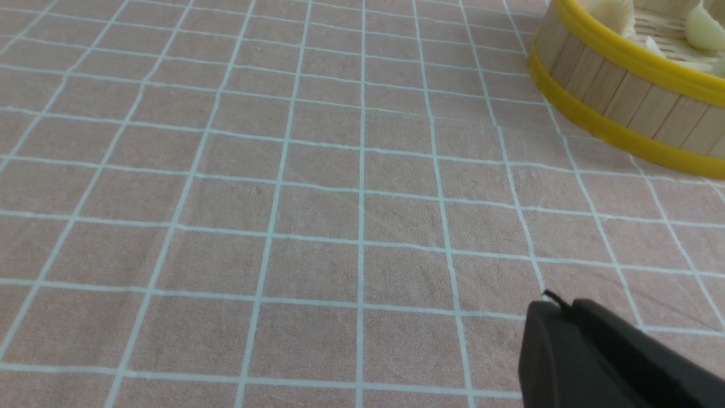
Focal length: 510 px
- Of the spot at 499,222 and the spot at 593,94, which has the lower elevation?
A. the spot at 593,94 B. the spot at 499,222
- B. the spot at 499,222
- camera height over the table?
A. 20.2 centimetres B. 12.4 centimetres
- A. 20.2 centimetres
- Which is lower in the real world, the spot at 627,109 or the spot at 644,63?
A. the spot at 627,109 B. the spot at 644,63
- A. the spot at 627,109
